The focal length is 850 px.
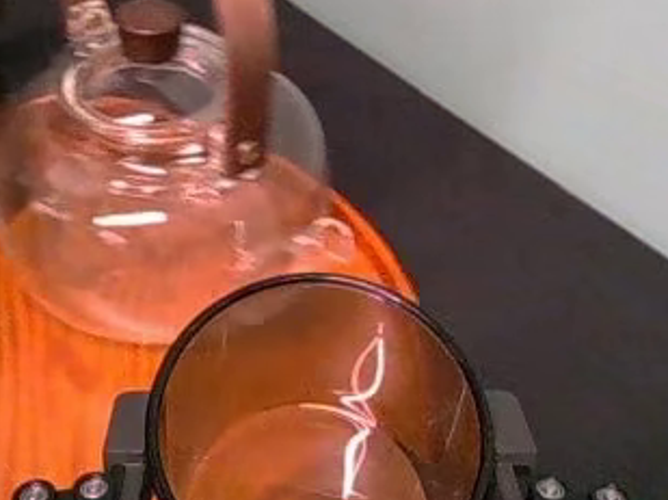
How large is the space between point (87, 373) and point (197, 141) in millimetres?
105

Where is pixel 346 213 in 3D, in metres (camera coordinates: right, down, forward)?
(0.006, -0.018, 0.404)

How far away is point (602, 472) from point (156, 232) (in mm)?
189

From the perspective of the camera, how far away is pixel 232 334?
0.194 meters

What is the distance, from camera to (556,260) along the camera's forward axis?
16.29 inches

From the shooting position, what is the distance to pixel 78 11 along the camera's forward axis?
13.71 inches

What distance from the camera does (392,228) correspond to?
0.420m

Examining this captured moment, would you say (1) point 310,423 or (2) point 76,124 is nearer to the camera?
(1) point 310,423

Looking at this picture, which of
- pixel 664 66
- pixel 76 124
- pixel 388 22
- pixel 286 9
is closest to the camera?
pixel 76 124

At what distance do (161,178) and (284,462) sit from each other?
13.4cm

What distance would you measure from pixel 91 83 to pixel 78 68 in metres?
0.013

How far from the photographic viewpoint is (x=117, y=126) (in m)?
0.308

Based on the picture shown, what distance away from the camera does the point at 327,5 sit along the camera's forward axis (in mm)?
557

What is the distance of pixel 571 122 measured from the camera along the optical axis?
1.444ft

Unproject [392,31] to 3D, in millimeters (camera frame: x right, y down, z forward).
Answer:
(36, -135, 518)

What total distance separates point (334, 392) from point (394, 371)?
0.80 inches

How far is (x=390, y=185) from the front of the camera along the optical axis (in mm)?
444

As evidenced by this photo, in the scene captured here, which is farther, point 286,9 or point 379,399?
point 286,9

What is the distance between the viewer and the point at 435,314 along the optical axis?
1.256 feet

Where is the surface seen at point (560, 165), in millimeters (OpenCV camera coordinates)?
(120, -46, 458)

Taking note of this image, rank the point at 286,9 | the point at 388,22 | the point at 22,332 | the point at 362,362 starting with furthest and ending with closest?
the point at 286,9
the point at 388,22
the point at 22,332
the point at 362,362

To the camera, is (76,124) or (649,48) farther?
(649,48)

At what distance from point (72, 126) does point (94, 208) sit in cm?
3.3
